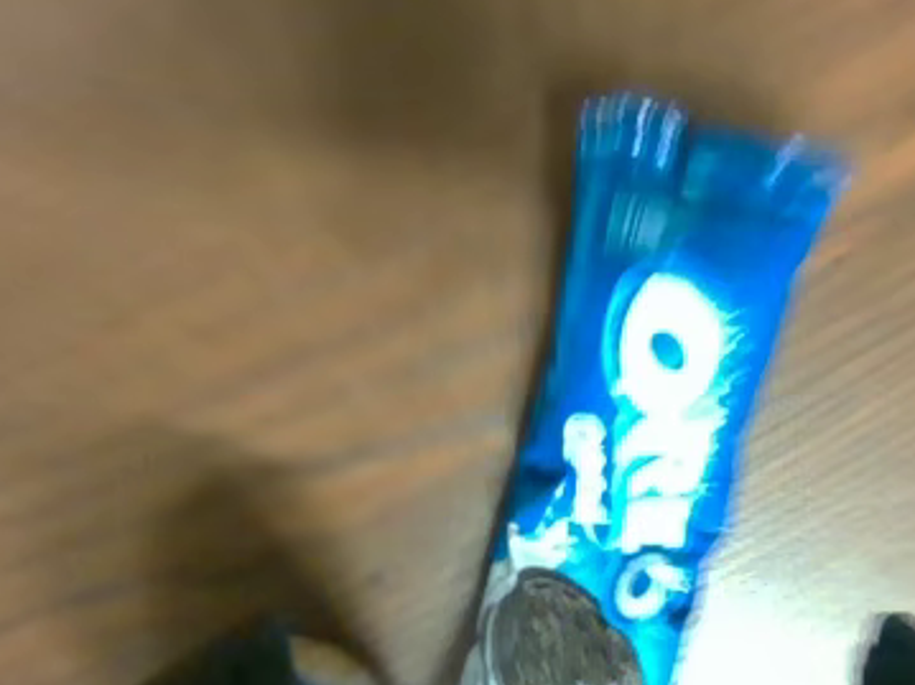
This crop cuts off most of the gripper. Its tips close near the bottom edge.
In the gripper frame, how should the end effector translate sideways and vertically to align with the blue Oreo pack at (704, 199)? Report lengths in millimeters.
Right by 31 millimeters, up by 22 millimeters.
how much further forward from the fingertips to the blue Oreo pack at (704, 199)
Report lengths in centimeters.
11.8 centimeters.
